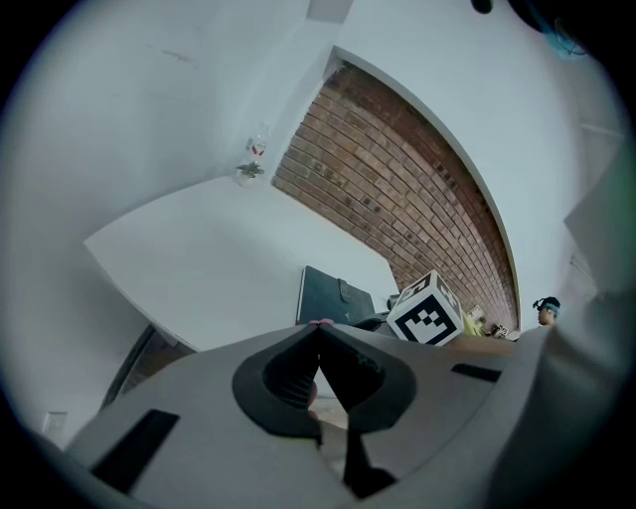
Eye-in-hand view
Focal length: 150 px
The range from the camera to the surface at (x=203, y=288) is 19.3 centimetres.
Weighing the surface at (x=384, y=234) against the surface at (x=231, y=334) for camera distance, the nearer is the surface at (x=231, y=334).
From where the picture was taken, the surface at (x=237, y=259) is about 26.4 centimetres away.
